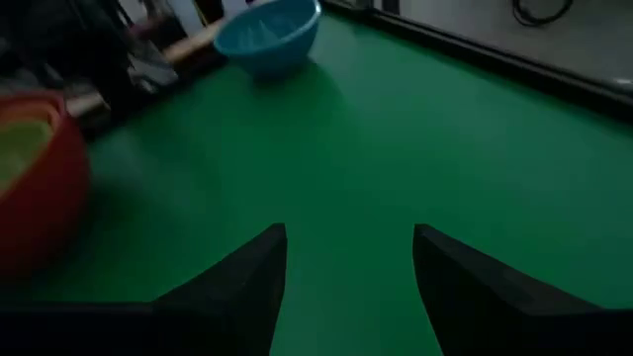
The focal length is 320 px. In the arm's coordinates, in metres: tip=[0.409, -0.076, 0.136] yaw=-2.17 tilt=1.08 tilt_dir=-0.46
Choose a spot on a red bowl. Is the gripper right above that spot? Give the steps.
Red bowl: at (43, 198)
Spot straight below the gripper: (391, 341)
Offset right in the image: about -0.276 m
Offset up in the image: about 0.111 m
Image right, in the arm's axes = (cos(yaw), sin(yaw)) = (cos(-2.17), sin(-2.17)) = (-0.564, -0.826)
Image up, in the arm's axes = (-sin(yaw), cos(yaw)) = (0.826, -0.564)
Move = offset right * image right + offset up * image up = -0.276 * (-0.564, -0.826) + 0.111 * (0.826, -0.564) = (0.247, 0.165) m
Target = tip + move = (0.409, -0.076) + (0.247, 0.165) = (0.656, 0.089) m
Distance to move = sqrt(0.247^2 + 0.165^2) = 0.297 m
Lined up (within 0.02 m)? 0.297 >= 0.02, so no
